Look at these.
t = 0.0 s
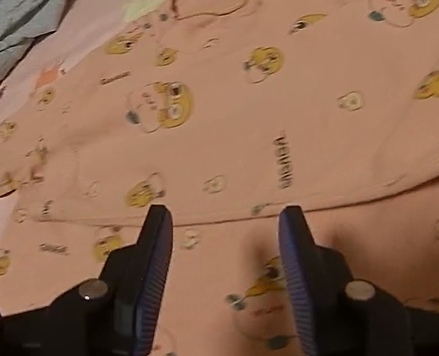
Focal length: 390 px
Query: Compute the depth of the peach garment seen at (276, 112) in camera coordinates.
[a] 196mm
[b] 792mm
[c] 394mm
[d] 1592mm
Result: a
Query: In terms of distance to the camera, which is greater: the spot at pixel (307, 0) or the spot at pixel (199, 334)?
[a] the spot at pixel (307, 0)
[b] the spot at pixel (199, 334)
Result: a
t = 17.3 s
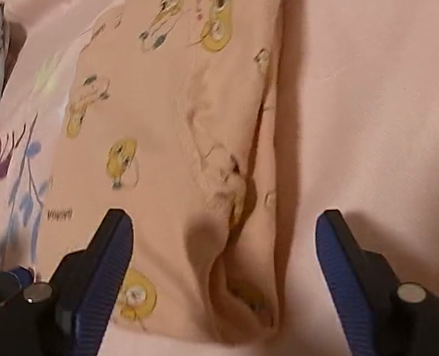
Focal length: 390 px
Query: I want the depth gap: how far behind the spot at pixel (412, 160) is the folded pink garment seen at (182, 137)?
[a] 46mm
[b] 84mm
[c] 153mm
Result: a
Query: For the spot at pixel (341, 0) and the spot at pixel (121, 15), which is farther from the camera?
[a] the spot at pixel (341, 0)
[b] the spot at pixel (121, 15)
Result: b
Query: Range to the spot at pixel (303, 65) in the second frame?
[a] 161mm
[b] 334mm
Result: a
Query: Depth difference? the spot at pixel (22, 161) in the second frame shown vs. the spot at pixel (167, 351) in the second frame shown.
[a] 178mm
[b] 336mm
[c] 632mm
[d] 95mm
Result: a
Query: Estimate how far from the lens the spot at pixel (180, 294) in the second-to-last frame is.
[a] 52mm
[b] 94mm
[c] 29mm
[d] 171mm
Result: d
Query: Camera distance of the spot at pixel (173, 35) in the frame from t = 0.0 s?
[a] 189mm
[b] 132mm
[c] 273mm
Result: c
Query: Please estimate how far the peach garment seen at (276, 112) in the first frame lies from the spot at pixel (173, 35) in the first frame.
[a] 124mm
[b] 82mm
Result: a
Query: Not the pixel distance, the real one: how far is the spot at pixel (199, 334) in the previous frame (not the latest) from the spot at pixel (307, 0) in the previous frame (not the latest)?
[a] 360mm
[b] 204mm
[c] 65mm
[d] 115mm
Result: b
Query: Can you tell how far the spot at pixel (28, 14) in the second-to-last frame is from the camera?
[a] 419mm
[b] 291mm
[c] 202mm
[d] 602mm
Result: a
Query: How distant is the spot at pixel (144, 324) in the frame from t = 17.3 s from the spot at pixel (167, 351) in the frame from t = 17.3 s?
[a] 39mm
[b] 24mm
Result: b
